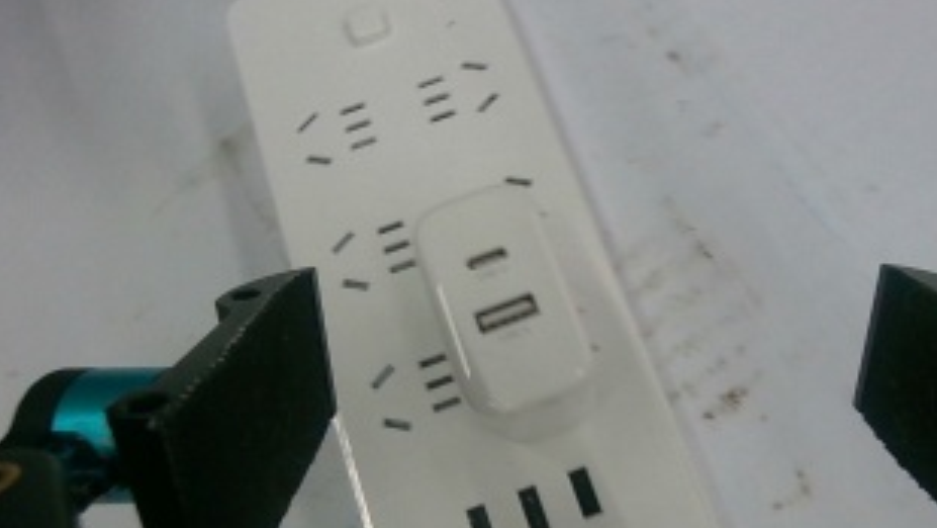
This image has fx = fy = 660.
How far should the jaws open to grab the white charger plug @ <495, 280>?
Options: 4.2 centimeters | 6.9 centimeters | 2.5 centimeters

2.5 centimeters

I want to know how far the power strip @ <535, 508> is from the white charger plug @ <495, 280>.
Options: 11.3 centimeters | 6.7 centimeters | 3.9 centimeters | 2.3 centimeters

6.7 centimeters

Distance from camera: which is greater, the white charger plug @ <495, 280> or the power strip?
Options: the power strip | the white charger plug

the power strip

